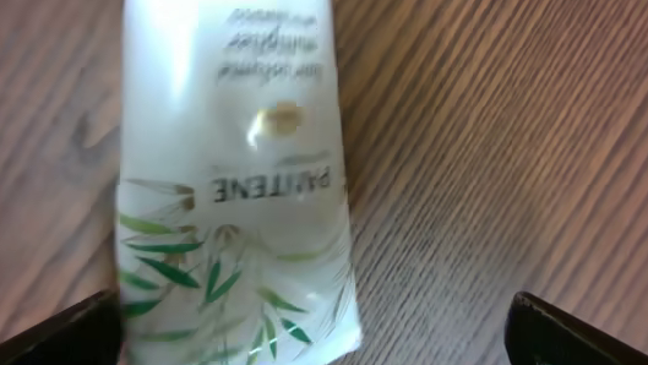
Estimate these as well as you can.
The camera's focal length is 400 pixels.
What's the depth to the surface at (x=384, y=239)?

about 5.7 in

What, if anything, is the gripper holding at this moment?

The gripper does not appear to be holding anything, as its dark fingertips are spread apart.

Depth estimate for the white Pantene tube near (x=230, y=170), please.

about 3.8 in

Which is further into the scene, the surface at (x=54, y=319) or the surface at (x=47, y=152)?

the surface at (x=47, y=152)

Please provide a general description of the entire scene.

A glossy white Pantene package decorated with green leaves lies on a brown wood-grain surface, with its lettering upside down. Two dark gripper fingertips are visible at the lower left and lower right edges of the image. The remainder of the surface in view appears to be clear.

